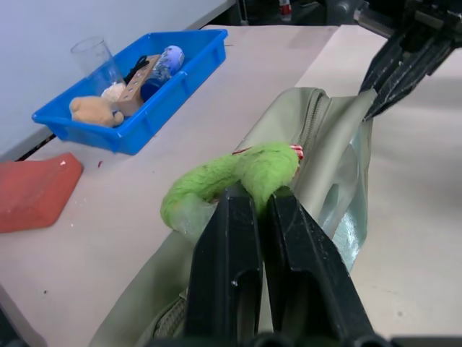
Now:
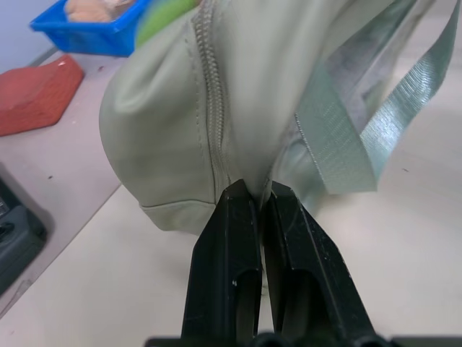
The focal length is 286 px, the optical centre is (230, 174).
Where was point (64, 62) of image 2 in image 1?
[66, 161]
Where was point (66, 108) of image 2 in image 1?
[64, 207]
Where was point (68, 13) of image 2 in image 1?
[73, 110]
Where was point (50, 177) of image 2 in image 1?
[45, 292]
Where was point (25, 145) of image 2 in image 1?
[18, 247]
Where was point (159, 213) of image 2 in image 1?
out of view
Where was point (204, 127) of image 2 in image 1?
out of view
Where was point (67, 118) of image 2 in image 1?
[64, 219]
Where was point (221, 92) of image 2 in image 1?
out of view
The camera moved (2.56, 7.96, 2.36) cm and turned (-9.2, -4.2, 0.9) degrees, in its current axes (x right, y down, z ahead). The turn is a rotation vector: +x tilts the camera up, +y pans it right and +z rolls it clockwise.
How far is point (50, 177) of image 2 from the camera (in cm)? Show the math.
In image 1: (45, 292)
Lens distortion: small
Corrected for the turn = (45, 292) rotated by (9.2, 4.2, -0.9) degrees = (83, 240)
Disparity in y = 240 − 177 = 63 px
Pixels from centre = 240 − 174 = 66 px
Depth = (focal length × move down − pixels from centre × move ahead) ÷ disparity = (286 × 7.96 − 66 × 2.36) ÷ 63 = (2276.56 − 155.76) ÷ 63 = 2120.8 ÷ 63 = 33.7 cm
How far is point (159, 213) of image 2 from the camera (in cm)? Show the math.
In image 1: out of view, so can't triangulate
Estimated depth ≈ 14.1 cm
